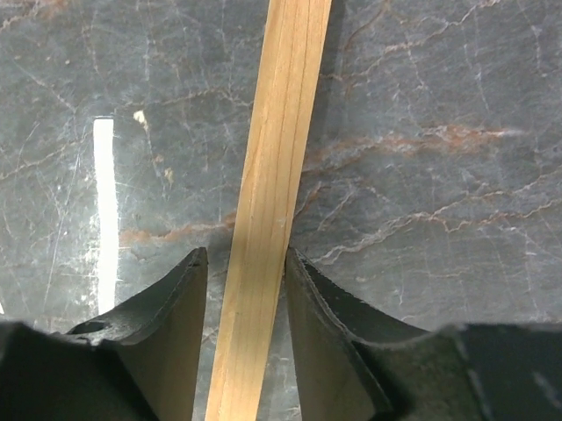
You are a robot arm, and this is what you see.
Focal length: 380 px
How far back from the lens is the surface at [491, 18]? (in m)
=> 0.146
How far apart are the surface at [47, 320] and the surface at [491, 18] in real space, point to point? (in m)
=> 0.216
How far off is the surface at [47, 320] from whoever took this picture? (in m)
=> 0.158
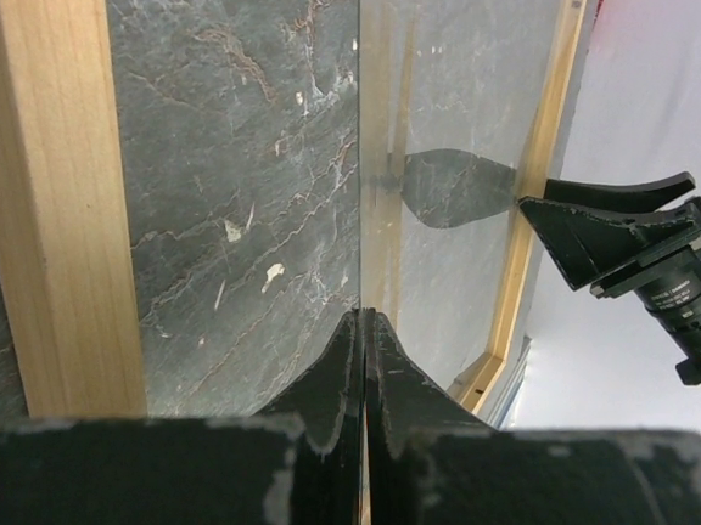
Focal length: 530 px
How far back from the lens is the surface at [424, 193]? (in m)
=> 0.249
How far apart are the surface at [46, 385] and the surface at [82, 219] in real space, point to point? (in m)
=> 0.032
How far off is the surface at [321, 207] from whoever took this picture? (in m)
=> 0.175
